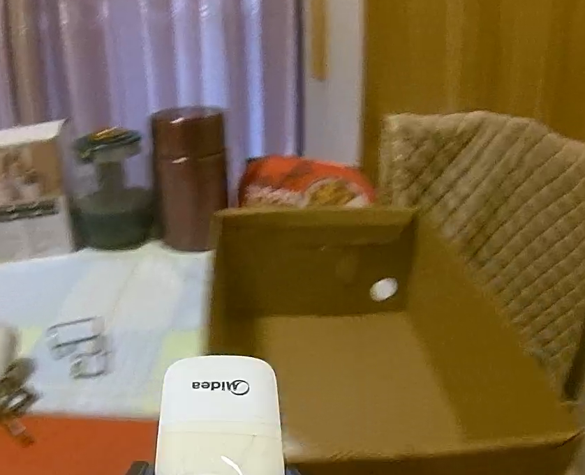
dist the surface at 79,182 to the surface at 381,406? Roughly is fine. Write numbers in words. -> Fifty-one centimetres
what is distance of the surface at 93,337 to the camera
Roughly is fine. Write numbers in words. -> Fifty-three centimetres
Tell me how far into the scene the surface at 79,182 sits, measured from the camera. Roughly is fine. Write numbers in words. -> Sixty-nine centimetres
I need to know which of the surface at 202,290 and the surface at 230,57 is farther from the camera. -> The surface at 230,57
